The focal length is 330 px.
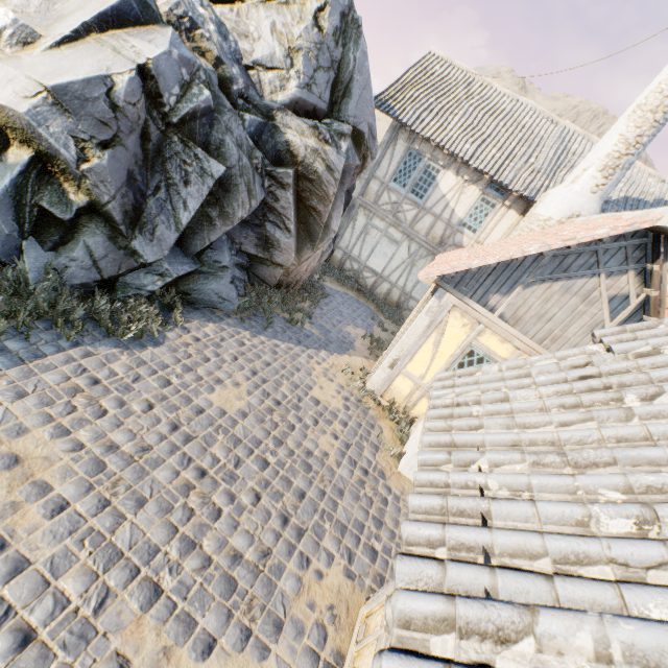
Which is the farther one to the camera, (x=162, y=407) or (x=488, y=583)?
(x=162, y=407)

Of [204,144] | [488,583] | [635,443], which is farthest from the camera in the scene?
[204,144]

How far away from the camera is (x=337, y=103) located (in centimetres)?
852

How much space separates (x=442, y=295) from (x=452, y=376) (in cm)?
406

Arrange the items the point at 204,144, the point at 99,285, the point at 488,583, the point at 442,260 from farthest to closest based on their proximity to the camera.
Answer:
the point at 442,260
the point at 204,144
the point at 99,285
the point at 488,583

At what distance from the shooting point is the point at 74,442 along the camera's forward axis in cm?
394

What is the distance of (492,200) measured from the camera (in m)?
11.5

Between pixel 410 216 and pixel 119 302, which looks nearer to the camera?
pixel 119 302

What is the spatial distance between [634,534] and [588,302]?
19.2 ft

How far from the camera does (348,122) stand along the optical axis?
863 centimetres

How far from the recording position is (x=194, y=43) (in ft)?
21.7

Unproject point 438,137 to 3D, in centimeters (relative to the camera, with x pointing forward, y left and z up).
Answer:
(1119, -351, 659)

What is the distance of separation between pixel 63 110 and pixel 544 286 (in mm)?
8346

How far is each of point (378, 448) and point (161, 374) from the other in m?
4.19

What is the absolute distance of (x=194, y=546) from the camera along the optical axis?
12.2ft

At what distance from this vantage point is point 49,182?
17.7 ft

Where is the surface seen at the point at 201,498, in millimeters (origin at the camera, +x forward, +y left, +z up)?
(4164, 1646, -2049)

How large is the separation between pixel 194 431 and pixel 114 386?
130 cm

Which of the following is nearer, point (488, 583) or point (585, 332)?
point (488, 583)

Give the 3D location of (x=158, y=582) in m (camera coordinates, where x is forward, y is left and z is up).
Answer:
(3.32, 1.75, -2.47)

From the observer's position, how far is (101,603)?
9.86 ft

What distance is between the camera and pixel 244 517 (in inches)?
167

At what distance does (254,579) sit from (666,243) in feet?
24.1
